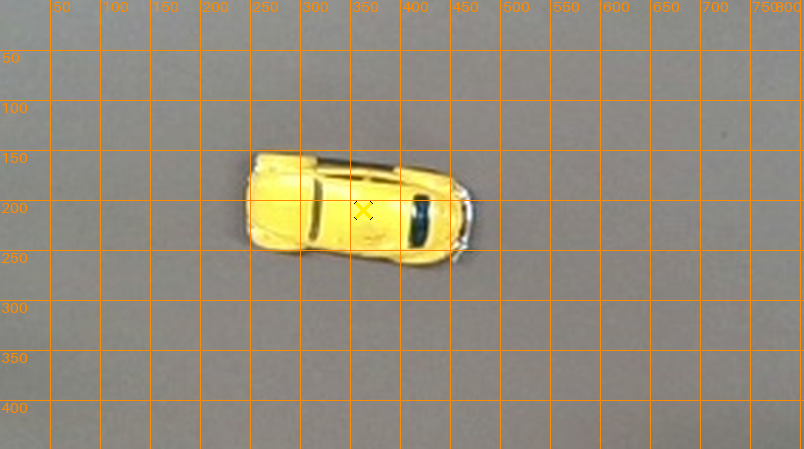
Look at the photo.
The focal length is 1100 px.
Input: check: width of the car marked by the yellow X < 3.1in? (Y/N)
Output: Y
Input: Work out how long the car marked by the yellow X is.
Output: Around 4.4in, longest side.
